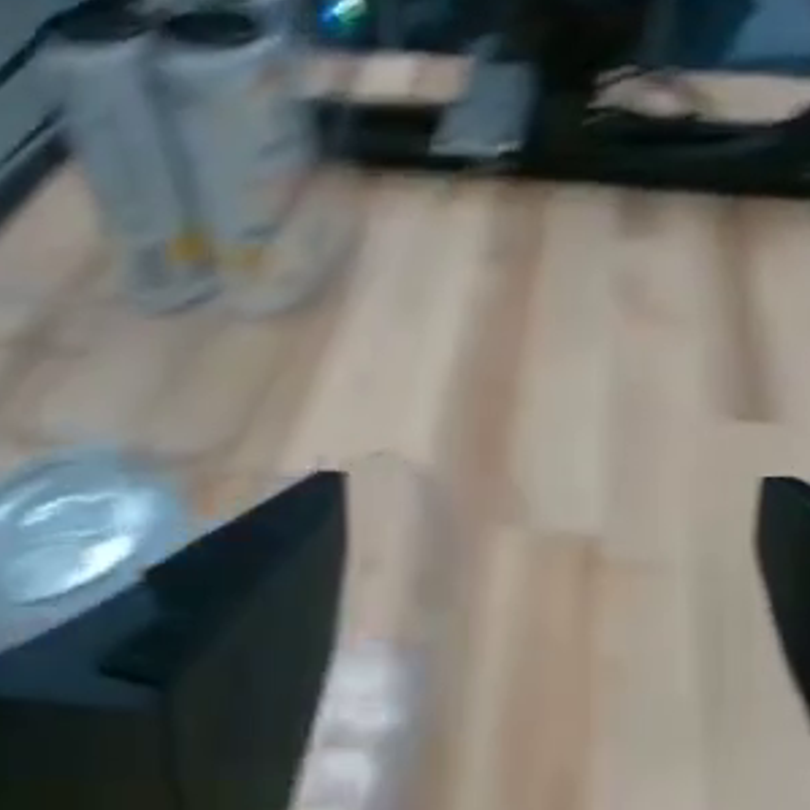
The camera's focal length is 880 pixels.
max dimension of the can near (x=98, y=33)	17 centimeters
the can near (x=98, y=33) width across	5 centimeters
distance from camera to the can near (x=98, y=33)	44 centimeters
